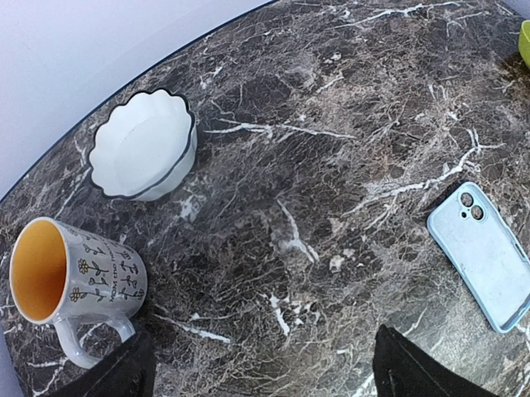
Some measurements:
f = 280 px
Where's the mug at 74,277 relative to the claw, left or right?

Left

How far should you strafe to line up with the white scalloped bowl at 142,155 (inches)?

6 inches to the left

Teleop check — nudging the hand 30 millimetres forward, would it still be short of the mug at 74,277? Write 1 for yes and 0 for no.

1

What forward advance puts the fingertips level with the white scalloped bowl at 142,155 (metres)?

0.25 metres

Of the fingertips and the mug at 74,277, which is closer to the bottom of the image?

The fingertips

